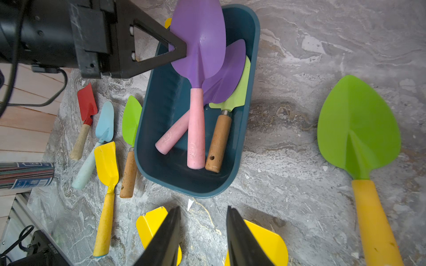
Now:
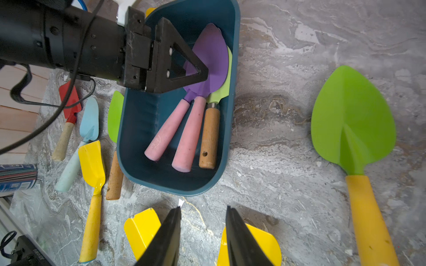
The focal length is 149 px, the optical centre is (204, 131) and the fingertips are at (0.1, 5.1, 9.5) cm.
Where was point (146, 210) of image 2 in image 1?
[157, 209]
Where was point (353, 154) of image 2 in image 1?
[359, 159]
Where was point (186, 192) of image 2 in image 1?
[197, 193]
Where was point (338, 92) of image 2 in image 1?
[344, 100]
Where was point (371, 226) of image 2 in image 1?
[376, 229]
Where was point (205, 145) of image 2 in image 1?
[213, 149]
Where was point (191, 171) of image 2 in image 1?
[201, 172]
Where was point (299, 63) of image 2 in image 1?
[306, 72]
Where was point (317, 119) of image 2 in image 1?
[323, 125]
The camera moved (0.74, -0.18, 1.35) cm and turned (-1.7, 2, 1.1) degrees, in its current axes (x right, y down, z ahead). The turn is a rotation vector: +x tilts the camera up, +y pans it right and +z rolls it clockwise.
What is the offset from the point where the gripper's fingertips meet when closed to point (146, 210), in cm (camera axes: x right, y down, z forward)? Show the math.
Same point in image 1: (157, 209)
Lens distortion: small
Corrected for the turn = (157, 209) rotated by (1.7, -2, -1.1) degrees = (153, 205)
Parallax in x = 153 − 146 = 7 px, too small to triangulate
Depth ≈ 23.7 cm
Right of the camera ≈ -9.2 cm
Down from the camera ≈ 11.8 cm
From the fingertips = (right, down, depth) − fingertips = (-9.2, 11.8, 23.7) − (0.1, 5.1, 9.5) = (-9.3, 6.7, 14.2) cm
Would the fingertips close on that exact spot? no
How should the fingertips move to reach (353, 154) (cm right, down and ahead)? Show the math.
Same point in image 1: (359, 159)
Lens distortion: small
Corrected for the turn = (359, 159) rotated by (1.7, -2, -1.1) degrees = (348, 151)
Parallax in x = 348 − 353 = -5 px, too small to triangulate
Depth ≈ 16.4 cm
Right of the camera ≈ 16.5 cm
Down from the camera ≈ 2.4 cm
From the fingertips = (right, down, depth) − fingertips = (16.5, 2.4, 16.4) − (0.1, 5.1, 9.5) = (16.4, -2.7, 6.9) cm
Would the fingertips close on that exact spot? no
